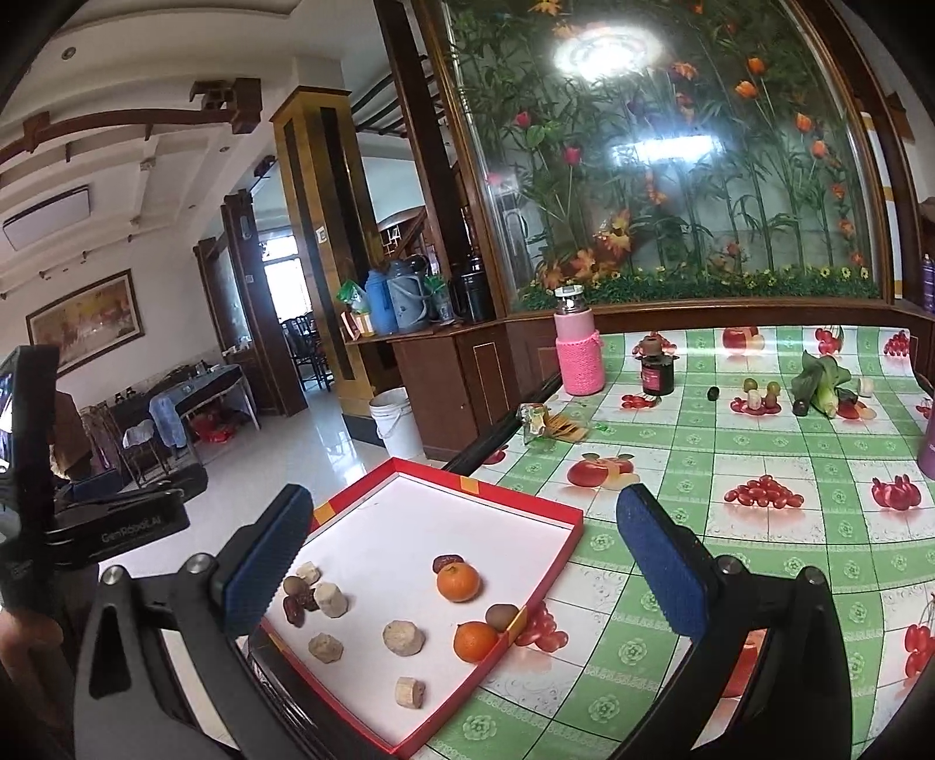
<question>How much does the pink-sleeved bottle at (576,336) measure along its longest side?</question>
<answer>~7.4 in</answer>
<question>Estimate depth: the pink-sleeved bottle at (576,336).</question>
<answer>~22.6 in</answer>
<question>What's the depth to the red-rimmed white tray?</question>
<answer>~13.7 in</answer>
